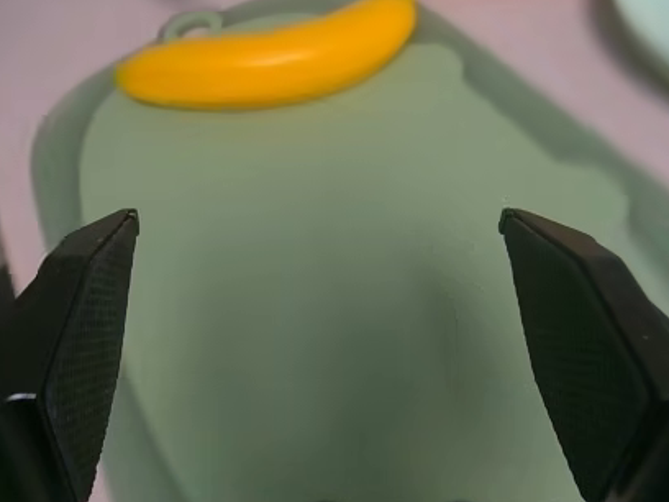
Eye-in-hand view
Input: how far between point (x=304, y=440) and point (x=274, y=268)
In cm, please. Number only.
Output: 6.6
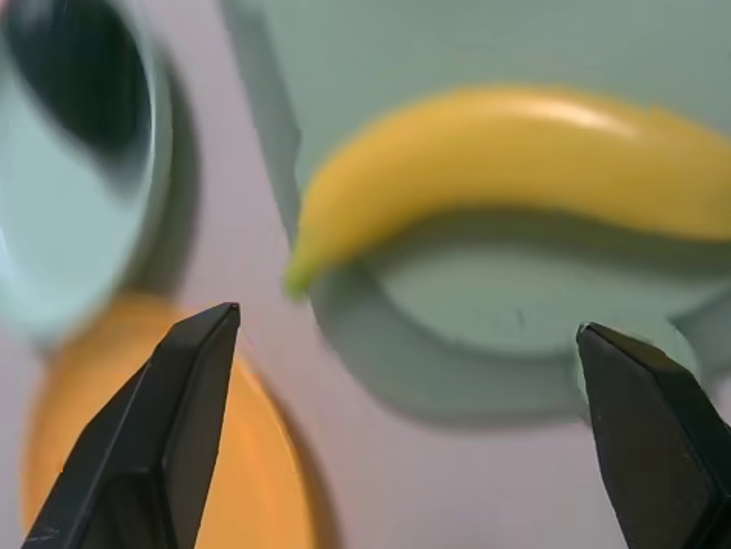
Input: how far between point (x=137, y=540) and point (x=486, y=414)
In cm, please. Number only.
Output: 13.8
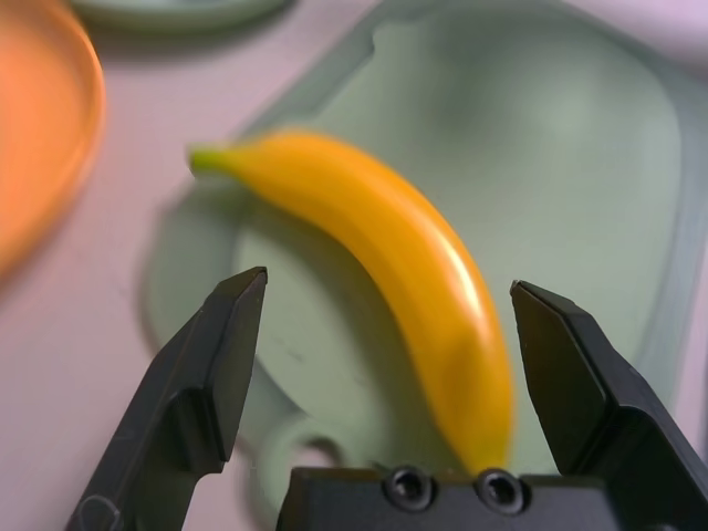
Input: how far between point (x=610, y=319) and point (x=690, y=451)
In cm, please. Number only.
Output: 12.1
